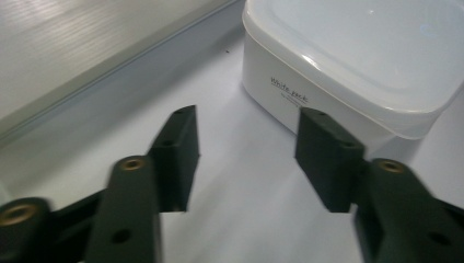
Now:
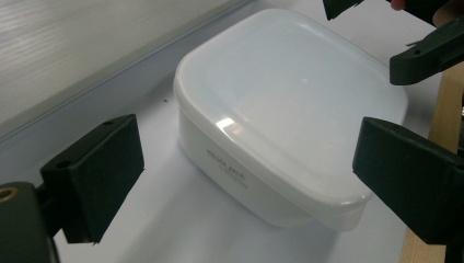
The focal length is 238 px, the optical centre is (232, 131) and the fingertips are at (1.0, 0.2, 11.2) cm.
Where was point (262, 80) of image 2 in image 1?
[327, 10]
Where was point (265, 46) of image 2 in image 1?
out of view
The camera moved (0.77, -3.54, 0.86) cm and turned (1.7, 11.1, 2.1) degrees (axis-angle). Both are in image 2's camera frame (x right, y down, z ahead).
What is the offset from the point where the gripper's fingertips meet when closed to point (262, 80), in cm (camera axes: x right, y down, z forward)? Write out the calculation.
In image 1: (327, 10)
Lens distortion: small
With the camera's turn undone = (327, 10) rotated by (-1.7, -11.1, -2.1) degrees = (272, 23)
Shift in y = 23 - 80 = -57 px
Pixels from centre = 23 - 131 = -108 px
Depth = (focal length * move down - pixels from centre * move ahead) / shift = (238 * (-3.54) - (-108) * 0.86) / (-57) = (-842.52 - (-92.88)) / (-57) = -749.64 / (-57) = 13.2 cm
Right of the camera = (x - centre x) * depth / focal length = (262 - 232) * 13.2 / 238 = 1.7 cm
Down from the camera = (y - centre y) * depth / focal length = (80 - 131) * 13.2 / 238 = -2.8 cm
Offset = (right, down, depth) - fingertips = (1.7, -2.8, 13.2) - (1.0, 0.2, 11.2) = (0.7, -3.0, 2.0) cm
Would closing now pinch that exact spot? no
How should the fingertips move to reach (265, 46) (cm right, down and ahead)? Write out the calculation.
In image 1: out of view, so can't triangulate
Depth by eye ~ 14.5 cm
Right of the camera = (x - centre x) * depth / focal length = (265 - 232) * 14.5 / 238 = 2.0 cm
Down from the camera = (y - centre y) * depth / focal length = (46 - 131) * 14.5 / 238 = -5.2 cm
Offset = (right, down, depth) - fingertips = (2.0, -5.2, 14.5) - (1.0, 0.2, 11.2) = (1.0, -5.4, 3.3) cm
Would closing now pinch that exact spot? no
